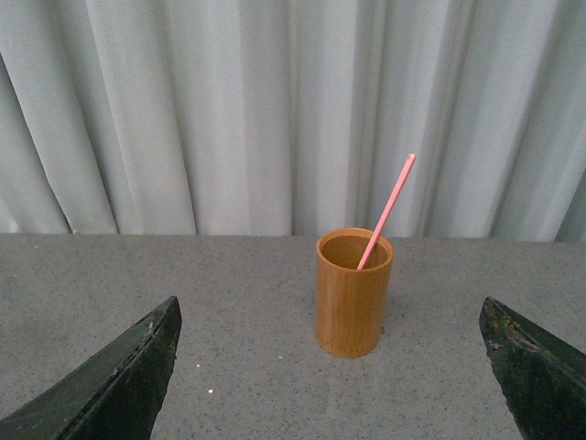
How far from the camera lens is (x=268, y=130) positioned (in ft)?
1.829

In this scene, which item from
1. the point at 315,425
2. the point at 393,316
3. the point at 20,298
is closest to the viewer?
the point at 315,425

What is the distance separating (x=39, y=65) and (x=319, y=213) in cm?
47.2

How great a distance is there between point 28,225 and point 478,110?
2.615 ft

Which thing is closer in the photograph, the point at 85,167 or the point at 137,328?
the point at 137,328

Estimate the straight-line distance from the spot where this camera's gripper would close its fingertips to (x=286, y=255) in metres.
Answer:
0.502

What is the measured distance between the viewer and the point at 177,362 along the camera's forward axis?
0.420 m

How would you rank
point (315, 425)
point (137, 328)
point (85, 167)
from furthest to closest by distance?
1. point (85, 167)
2. point (315, 425)
3. point (137, 328)

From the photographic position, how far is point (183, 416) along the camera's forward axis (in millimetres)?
364

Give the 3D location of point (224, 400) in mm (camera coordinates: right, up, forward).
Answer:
(-72, -184, 379)

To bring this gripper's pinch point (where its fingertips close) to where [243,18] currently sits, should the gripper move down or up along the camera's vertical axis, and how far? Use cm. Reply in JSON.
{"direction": "up", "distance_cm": 28.8}

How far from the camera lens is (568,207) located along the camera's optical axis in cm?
61.4

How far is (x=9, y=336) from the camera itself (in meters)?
0.455

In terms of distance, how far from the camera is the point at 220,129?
1.848ft

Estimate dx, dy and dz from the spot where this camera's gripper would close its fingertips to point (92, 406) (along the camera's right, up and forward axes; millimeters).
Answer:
(-43, -9, -37)

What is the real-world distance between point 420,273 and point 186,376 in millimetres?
366

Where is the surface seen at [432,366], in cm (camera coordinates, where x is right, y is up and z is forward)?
(15.9, -16.2, 41.4)

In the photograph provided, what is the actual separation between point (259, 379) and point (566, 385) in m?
0.369

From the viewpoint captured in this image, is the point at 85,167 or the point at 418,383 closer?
the point at 418,383

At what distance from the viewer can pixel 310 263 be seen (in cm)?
58.5

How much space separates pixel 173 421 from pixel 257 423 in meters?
0.084

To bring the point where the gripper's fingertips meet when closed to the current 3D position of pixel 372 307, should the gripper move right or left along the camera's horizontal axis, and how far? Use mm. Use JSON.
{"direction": "right", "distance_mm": 76}

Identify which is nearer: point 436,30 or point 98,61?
point 436,30

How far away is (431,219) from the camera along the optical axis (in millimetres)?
707

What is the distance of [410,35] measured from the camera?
520 mm

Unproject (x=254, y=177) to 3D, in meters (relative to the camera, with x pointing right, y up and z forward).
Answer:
(-0.064, 0.076, 0.590)

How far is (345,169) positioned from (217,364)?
35.1cm
